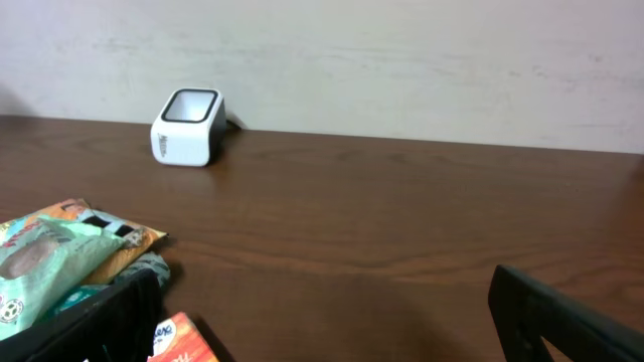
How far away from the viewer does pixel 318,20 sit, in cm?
50.5
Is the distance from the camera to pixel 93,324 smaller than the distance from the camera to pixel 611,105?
Yes.
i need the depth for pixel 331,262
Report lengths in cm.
32.6
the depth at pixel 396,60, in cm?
52.4
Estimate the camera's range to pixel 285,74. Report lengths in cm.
55.2
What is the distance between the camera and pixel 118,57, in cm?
56.1
